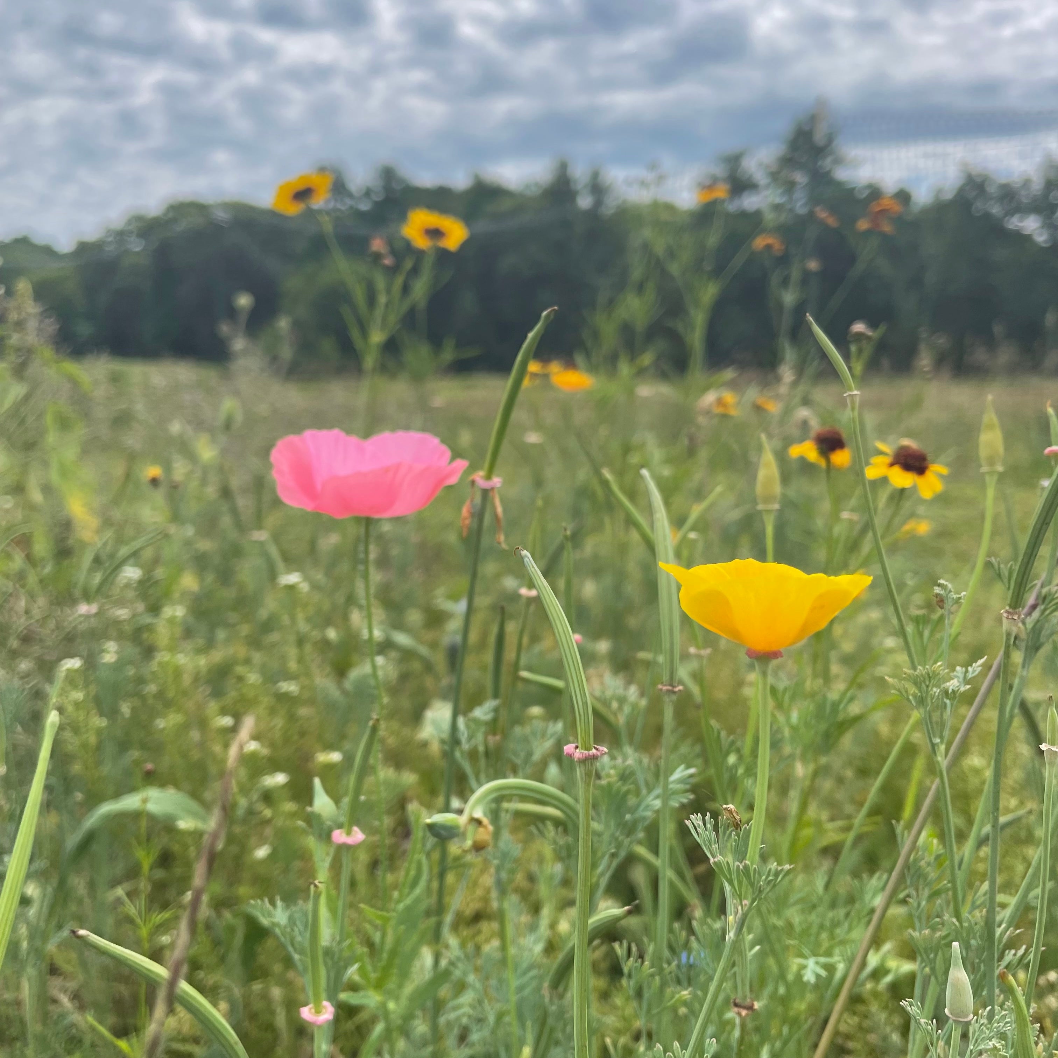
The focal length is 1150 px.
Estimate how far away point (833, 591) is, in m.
0.260
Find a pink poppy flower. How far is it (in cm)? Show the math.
Pixel: (363, 472)
Edge pixels: (272, 472), (465, 468)
Span in pixels = sqrt((465 - 272)**2 + (472 - 468)**2) = 193 px
True span ~ 5.9 cm
Distance from the camera = focal length * true span / span in pixels = 1150 * 5.9 / 193 = 35.2 cm
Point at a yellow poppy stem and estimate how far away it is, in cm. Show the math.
Pixel: (762, 755)
Edge pixels: (755, 861), (766, 658)
Span in pixels = sqrt((766 - 755)**2 + (861 - 658)**2) = 203 px
True span ~ 4.5 cm
Distance from the camera = focal length * true span / span in pixels = 1150 * 4.5 / 203 = 25.5 cm
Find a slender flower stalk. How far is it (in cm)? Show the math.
Pixel: (865, 485)
Edge pixels: (810, 316), (912, 665)
Span in pixels = sqrt((912 - 810)**2 + (665 - 316)**2) = 364 px
True span ~ 8.8 cm
Distance from the camera = focal length * true span / span in pixels = 1150 * 8.8 / 364 = 27.8 cm
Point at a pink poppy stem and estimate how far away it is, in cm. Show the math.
Pixel: (377, 706)
Edge pixels: (364, 519), (386, 909)
Span in pixels = sqrt((386 - 364)**2 + (909 - 519)**2) = 391 px
True span ~ 11.5 cm
Distance from the camera = focal length * true span / span in pixels = 1150 * 11.5 / 391 = 33.8 cm
